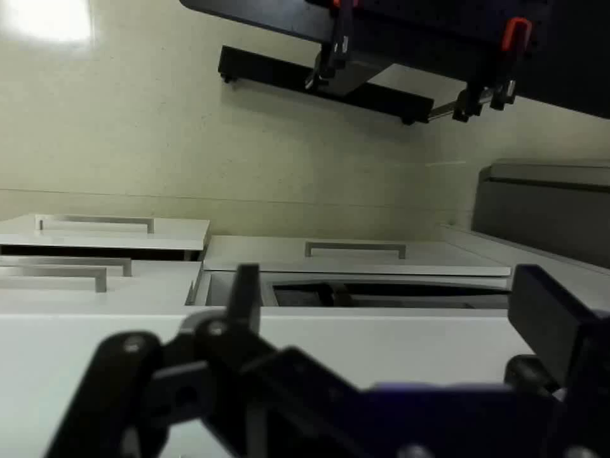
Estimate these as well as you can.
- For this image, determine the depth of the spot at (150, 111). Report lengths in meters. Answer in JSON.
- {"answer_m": 1.35}
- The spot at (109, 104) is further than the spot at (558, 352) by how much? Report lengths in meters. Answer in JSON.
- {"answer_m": 1.19}
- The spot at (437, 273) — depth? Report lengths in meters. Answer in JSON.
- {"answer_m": 1.05}
